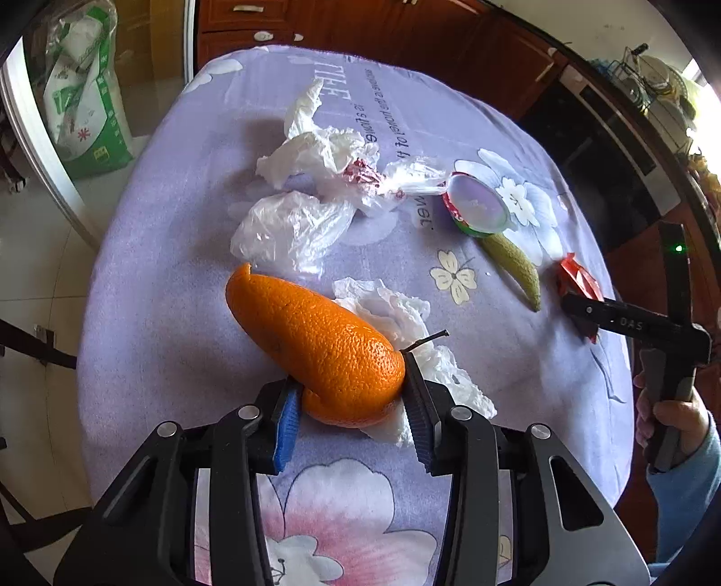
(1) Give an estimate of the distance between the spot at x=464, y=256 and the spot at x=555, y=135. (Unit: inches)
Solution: 78.0 inches
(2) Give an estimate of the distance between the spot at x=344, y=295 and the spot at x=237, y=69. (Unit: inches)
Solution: 11.7 inches
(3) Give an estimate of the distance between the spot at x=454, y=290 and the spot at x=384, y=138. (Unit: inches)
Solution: 6.0 inches
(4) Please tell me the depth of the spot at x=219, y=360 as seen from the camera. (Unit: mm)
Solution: 125 millimetres
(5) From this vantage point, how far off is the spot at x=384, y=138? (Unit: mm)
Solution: 225 millimetres
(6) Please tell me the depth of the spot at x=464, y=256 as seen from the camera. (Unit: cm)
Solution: 19.8 centimetres
